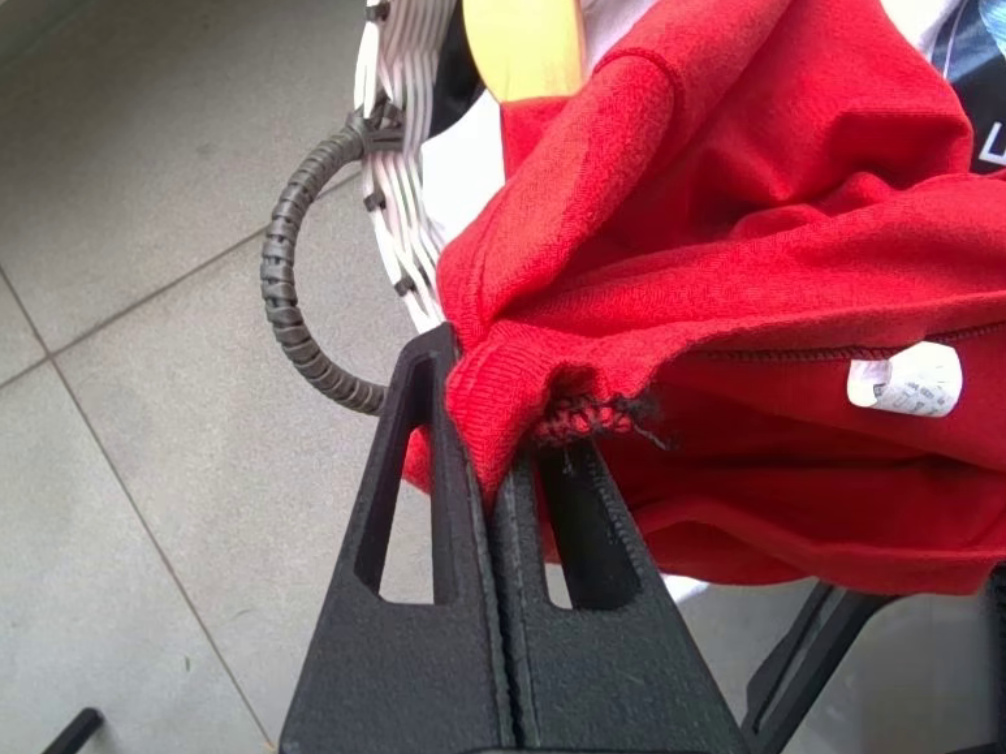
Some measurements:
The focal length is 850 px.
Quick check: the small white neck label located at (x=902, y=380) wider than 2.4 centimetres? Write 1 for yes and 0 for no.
0
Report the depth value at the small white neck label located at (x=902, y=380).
approximately 16 centimetres
